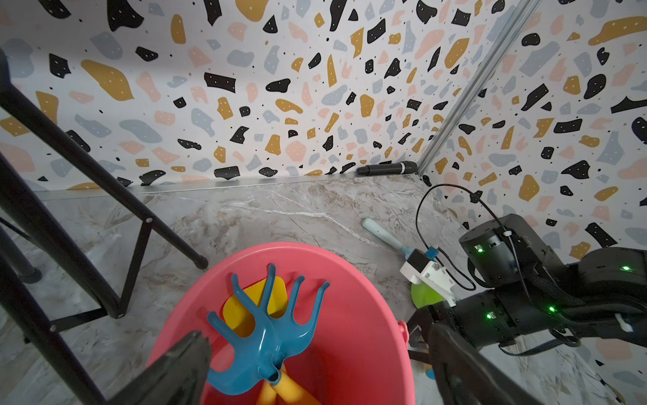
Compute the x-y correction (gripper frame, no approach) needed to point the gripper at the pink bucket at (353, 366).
41 mm to the right, 187 mm down.
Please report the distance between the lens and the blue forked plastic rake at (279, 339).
256 mm.
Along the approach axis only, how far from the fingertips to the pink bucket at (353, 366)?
100 mm.
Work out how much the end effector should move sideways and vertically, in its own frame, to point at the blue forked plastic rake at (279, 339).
45 mm to the left, 148 mm down.
